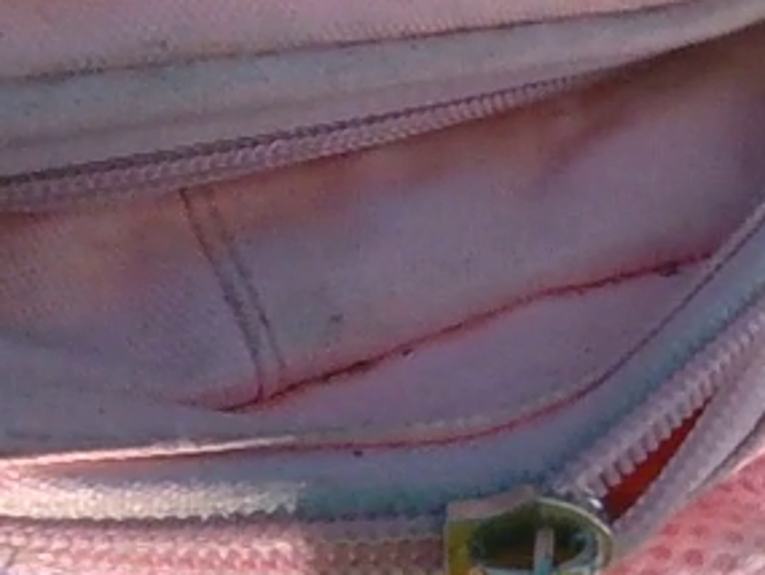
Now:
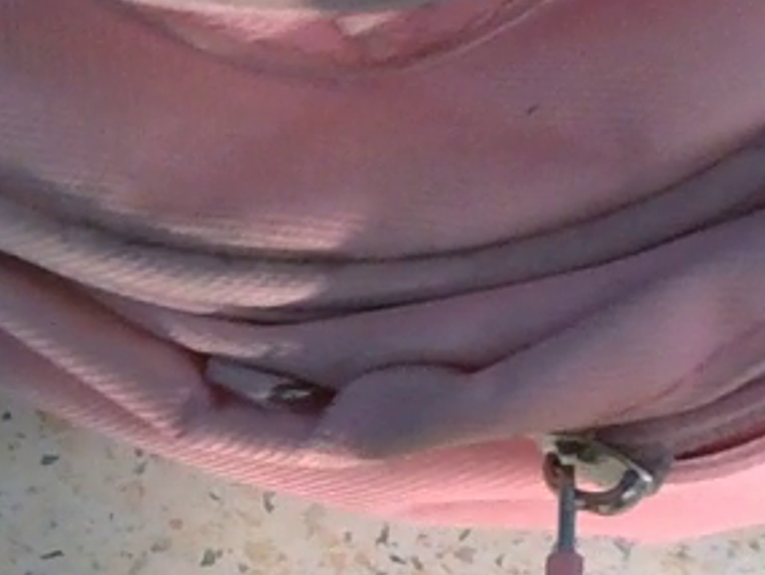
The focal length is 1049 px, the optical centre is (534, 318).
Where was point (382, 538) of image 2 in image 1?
hidden
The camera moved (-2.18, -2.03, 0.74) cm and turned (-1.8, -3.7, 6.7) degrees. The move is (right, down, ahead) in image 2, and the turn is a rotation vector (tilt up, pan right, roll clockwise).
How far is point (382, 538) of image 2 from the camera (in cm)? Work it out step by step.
Match in image 1: hidden, so can't triangulate
Depth by eye ≈ 17.9 cm
